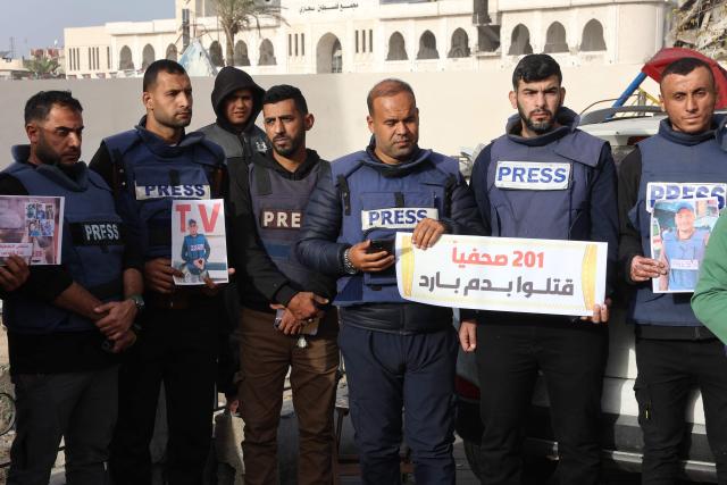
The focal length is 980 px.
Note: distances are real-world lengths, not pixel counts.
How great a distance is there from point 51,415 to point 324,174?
1530mm

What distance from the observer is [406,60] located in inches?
2813

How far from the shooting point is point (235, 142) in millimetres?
5164

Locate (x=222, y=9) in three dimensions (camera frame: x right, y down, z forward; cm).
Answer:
(-842, -1386, 5859)

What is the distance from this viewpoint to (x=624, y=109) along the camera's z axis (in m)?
7.62

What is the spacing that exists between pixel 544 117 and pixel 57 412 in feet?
7.40

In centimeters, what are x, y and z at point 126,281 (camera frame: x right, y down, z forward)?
(-97, 16, 404)

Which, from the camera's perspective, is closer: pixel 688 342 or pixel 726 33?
pixel 688 342

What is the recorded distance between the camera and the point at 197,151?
4.40 meters

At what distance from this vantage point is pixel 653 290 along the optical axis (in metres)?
3.85

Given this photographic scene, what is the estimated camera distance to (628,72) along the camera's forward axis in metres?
19.9

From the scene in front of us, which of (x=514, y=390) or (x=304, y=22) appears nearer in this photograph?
(x=514, y=390)

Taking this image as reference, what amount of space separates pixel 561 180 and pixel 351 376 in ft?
3.88

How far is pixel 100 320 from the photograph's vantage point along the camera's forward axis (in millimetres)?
3879

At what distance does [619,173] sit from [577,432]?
3.49 ft

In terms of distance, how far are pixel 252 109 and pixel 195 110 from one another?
12.8 metres

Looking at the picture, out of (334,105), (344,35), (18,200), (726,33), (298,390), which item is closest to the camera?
(18,200)

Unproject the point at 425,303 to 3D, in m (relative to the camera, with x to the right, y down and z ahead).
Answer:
(0.25, 0.25, 3.98)

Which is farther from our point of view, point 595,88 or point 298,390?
point 595,88

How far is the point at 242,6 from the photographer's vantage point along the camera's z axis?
5947 cm

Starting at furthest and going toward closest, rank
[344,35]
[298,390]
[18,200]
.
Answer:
[344,35] > [298,390] > [18,200]

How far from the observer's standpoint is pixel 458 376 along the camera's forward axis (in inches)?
171

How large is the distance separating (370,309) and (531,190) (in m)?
0.81
